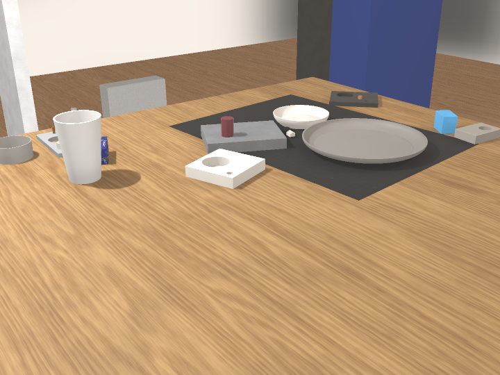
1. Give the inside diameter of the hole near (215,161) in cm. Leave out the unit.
4.8
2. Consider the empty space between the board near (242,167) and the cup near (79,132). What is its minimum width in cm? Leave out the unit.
13.9
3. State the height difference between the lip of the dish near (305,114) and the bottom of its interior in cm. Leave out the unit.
1.7
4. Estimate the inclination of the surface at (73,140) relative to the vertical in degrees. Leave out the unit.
6
